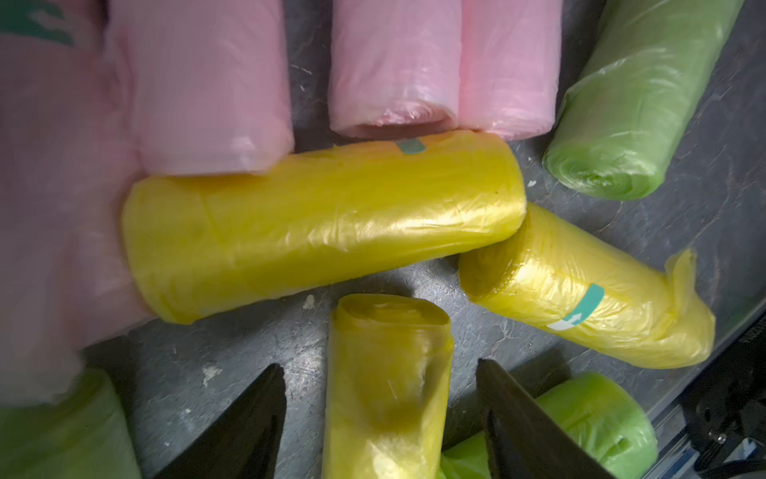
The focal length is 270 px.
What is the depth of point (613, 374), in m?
0.194
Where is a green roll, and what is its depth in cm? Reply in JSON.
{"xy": [628, 105], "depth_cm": 12.2}
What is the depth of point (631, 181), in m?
0.130
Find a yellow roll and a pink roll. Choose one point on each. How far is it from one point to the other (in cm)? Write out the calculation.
Yellow roll: at (538, 278), depth ≈ 11.3 cm
Pink roll: at (395, 75), depth ≈ 8.8 cm
Gap in the image plane ≈ 9.1 cm
Depth gap = 11.3 − 8.8 = 2.5 cm
Total distance = √(gap in the image plane² + depth gap²) = √(9.1² + 2.5²) = 9.4 cm
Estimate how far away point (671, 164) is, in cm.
19.1
